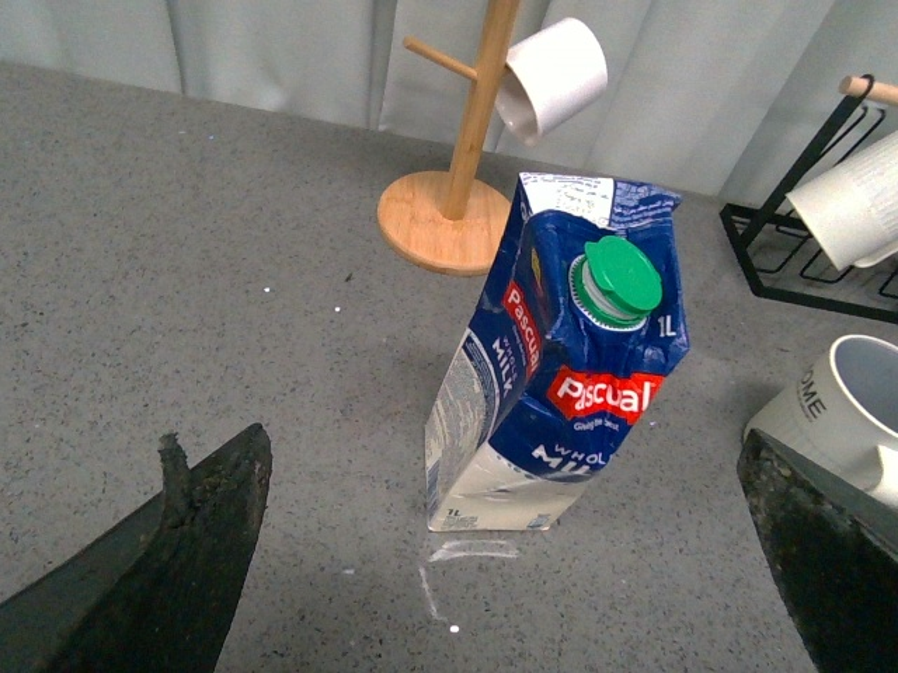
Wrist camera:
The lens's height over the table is 313 mm.
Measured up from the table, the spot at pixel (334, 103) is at 19 mm.
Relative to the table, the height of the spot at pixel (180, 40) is 47 mm.
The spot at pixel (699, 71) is 124 mm above the table.
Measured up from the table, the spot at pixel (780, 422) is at 43 mm.
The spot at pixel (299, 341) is 0 mm above the table.
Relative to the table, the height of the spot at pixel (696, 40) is 149 mm.
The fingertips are 227 mm off the table.
